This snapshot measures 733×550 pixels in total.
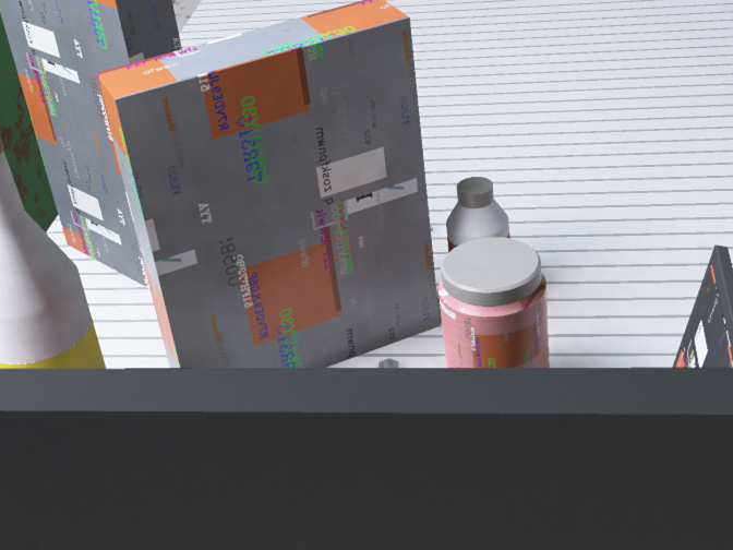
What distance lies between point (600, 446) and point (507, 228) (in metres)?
0.695

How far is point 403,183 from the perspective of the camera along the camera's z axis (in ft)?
3.143

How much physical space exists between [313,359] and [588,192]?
0.356m

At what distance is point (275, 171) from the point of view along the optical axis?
0.906 meters

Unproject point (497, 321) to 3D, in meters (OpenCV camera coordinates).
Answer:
(0.091, 0.032, 0.860)

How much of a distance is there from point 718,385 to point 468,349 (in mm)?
548

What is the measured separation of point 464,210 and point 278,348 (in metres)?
0.188

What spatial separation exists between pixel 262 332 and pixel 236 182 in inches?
5.23

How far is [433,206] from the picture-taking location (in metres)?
1.209

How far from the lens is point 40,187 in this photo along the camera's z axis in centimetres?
189.6

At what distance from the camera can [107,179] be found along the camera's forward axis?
109.8 centimetres

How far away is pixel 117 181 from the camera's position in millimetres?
1087

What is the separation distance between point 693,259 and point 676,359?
304 millimetres

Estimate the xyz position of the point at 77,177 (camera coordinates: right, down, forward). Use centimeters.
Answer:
(-26.4, -8.9, 113.8)

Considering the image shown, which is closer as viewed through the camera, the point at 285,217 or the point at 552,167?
the point at 285,217

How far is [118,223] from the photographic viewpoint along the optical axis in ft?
3.685

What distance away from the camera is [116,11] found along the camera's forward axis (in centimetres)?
95.5

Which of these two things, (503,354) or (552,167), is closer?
(503,354)

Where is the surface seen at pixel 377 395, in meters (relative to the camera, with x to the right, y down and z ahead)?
(0.003, 0.034, 0.347)

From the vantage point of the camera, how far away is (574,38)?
150.8 centimetres
